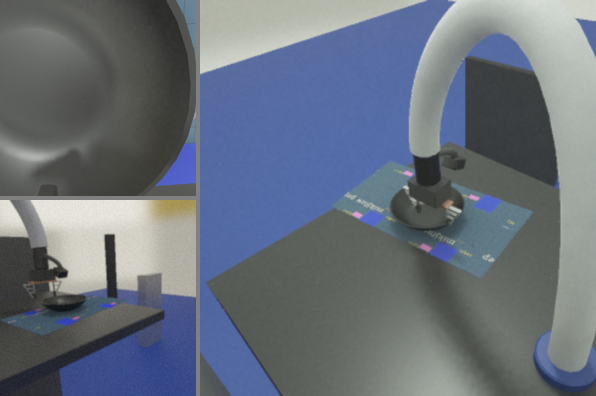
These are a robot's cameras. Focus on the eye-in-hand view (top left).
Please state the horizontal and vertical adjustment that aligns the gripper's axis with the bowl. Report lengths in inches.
left 1.0 / up 1.3
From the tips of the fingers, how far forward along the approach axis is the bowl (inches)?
1.6
